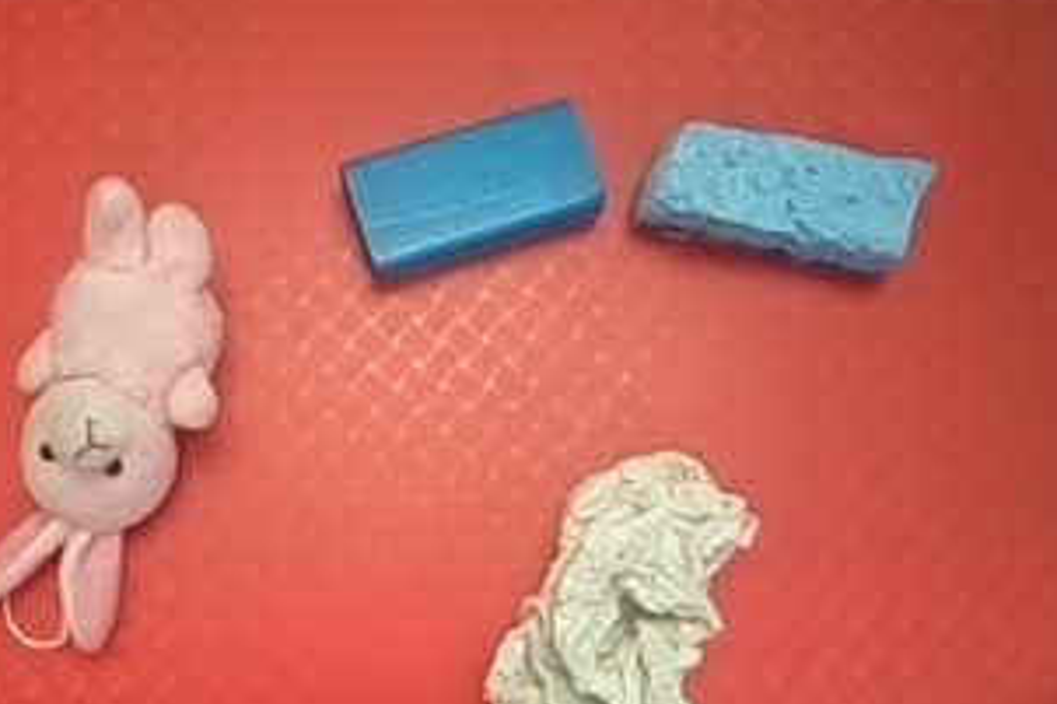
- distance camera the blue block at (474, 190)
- 29.2 centimetres
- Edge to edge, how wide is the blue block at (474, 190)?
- 3.2 centimetres
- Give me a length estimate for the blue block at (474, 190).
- 6.2 centimetres
